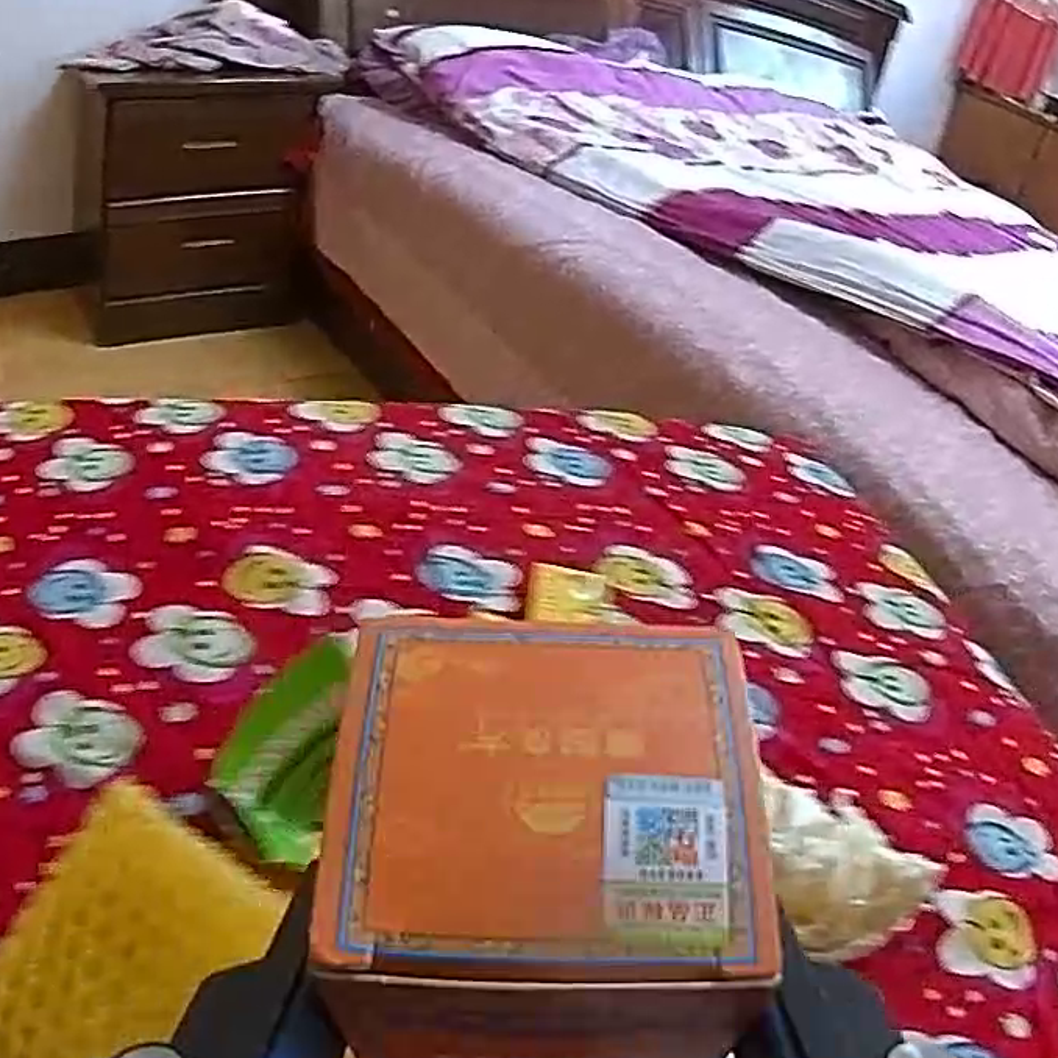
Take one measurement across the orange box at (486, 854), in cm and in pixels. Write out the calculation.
Physical span ≈ 4.3 cm
Endpoints: (322, 849), (770, 864)
Span in the image = √((770 − 322)² + (864 − 849)²) = 448 px
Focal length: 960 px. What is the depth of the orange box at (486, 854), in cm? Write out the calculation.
Depth = focal length × physical span / span in the image = 960 × 4.3 / 448 = 9.2 cm
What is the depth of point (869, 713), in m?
0.353
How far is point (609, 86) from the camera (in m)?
1.651
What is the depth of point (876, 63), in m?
2.522
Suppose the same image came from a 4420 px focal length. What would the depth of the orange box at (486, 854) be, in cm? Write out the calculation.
Depth = focal length × physical span / span in the image = 4420 × 4.3 / 448 = 42.4 cm
